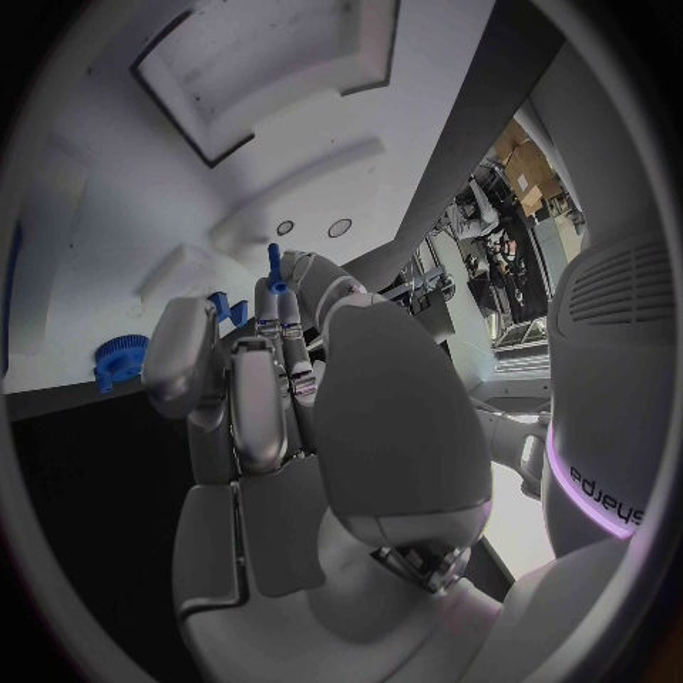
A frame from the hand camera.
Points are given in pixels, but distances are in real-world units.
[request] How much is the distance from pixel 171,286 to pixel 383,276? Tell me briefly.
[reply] The distance from pixel 171,286 to pixel 383,276 is 44 centimetres.
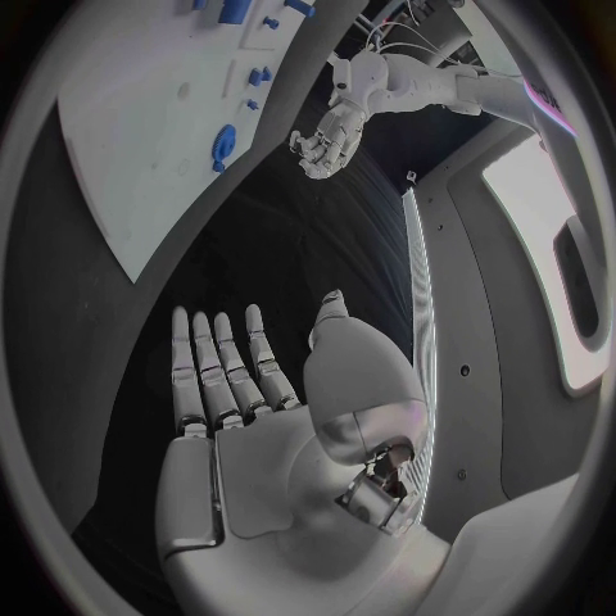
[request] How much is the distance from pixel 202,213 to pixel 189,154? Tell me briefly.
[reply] The distance from pixel 202,213 to pixel 189,154 is 19 centimetres.
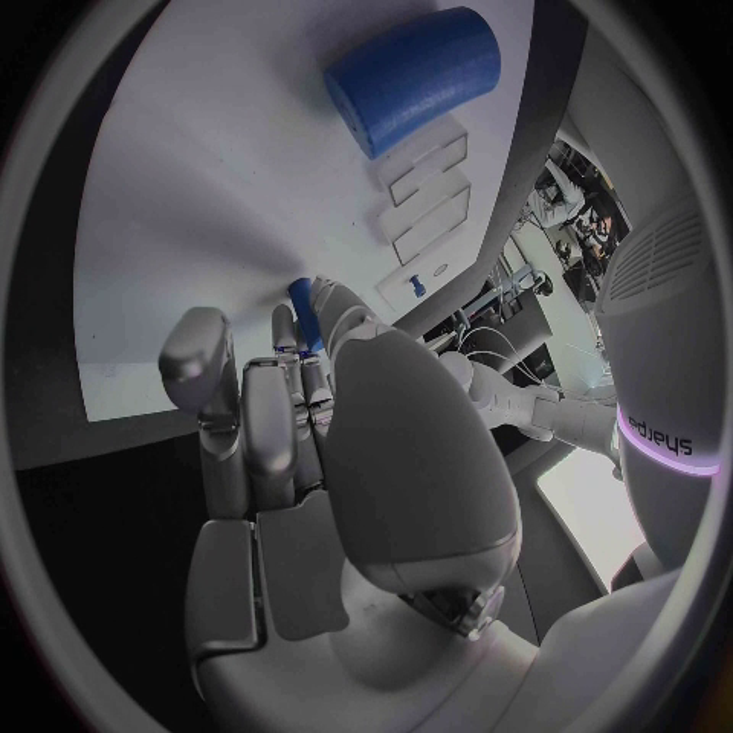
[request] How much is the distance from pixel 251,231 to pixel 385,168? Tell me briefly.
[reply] The distance from pixel 251,231 to pixel 385,168 is 8 centimetres.
